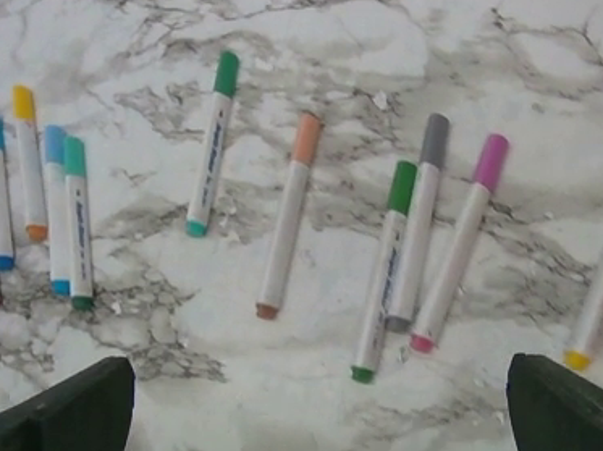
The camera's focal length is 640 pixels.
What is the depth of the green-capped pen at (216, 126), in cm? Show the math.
Physical span ≈ 12.5 cm
Endpoints: (194, 237), (232, 51)
Span in pixels = √((232 − 194)² + (237 − 51)²) = 190 px
Distance from the camera = focal length × physical span ÷ span in pixels = 640 × 12.5 ÷ 190 = 42.1 cm
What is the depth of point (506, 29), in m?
0.365
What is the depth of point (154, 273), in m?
0.394
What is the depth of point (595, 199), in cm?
32.6
